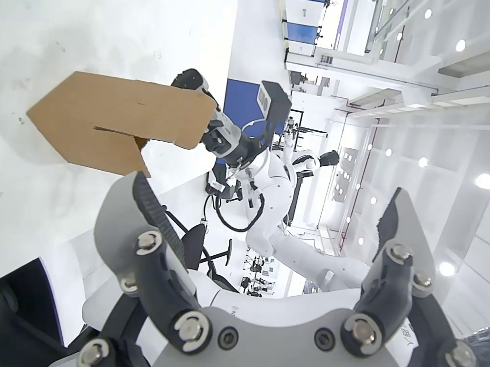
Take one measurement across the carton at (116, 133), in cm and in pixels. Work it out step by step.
Actual size ≈ 11.1 cm
Edge pixels: (110, 172), (126, 79)
Size in pixels = √((126 - 110)² + (172 - 79)²) = 94 px
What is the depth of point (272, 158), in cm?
42.6
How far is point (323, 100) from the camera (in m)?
6.676
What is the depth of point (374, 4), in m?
5.597
